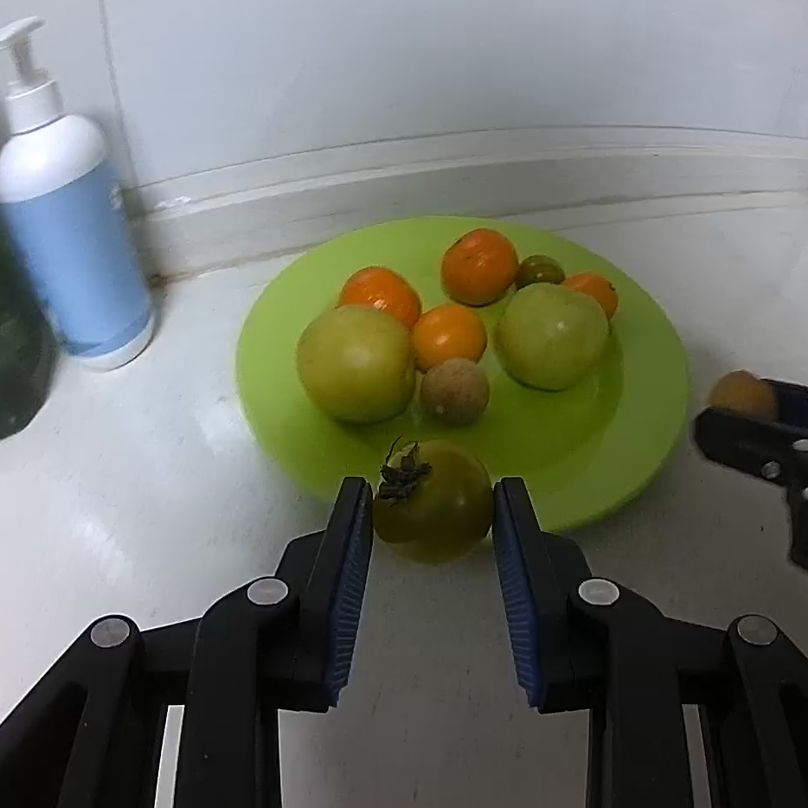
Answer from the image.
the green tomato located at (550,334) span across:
4.7 centimeters
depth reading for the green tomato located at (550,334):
22.6 centimeters
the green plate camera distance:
21.8 centimeters
